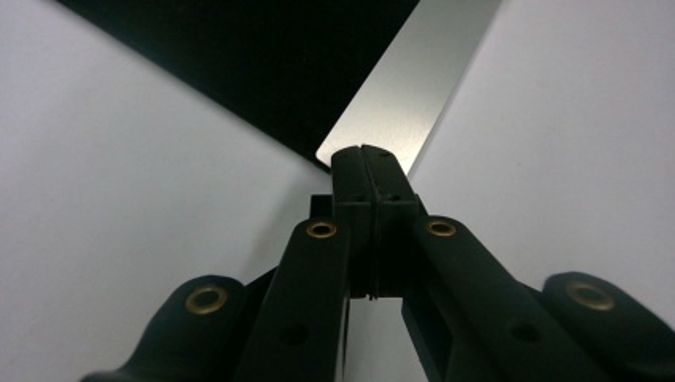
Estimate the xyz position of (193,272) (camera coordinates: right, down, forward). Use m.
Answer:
(-0.040, 0.023, 0.096)

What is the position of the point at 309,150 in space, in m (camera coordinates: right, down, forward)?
(-0.009, -0.013, 0.115)

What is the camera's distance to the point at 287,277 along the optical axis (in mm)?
63

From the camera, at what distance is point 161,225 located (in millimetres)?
99

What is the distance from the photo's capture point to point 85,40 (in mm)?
112

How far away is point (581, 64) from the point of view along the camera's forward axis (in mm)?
160

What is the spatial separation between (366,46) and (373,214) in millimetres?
80

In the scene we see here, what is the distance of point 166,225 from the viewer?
0.10 meters

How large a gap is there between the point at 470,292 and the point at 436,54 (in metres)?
0.11

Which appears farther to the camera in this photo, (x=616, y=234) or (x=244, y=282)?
(x=616, y=234)

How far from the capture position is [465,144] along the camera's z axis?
13.1 centimetres

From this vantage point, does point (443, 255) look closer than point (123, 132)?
Yes

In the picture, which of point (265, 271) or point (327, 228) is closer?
point (327, 228)

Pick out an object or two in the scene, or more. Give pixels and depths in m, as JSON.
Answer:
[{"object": "black panel", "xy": [263, 64], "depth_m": 0.120}]

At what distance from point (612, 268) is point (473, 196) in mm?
59

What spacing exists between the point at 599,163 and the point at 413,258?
11.5cm

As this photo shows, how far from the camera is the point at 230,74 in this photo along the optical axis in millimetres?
117

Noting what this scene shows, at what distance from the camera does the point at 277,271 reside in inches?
2.53
